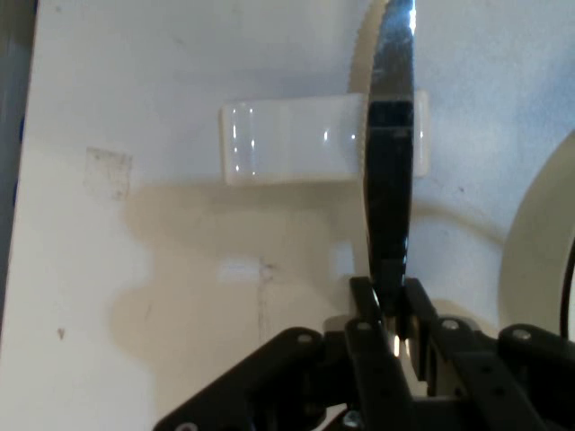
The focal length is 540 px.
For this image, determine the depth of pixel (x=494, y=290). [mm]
208 mm or so.

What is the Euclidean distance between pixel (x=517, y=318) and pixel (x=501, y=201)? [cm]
Just about 4.5 cm.

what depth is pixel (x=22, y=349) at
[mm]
Roughly 231 mm from the viewpoint.

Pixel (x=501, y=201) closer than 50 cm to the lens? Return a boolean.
True

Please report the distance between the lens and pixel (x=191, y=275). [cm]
Its depth is about 22.0 cm.

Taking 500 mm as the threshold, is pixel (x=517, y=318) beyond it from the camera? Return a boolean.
False

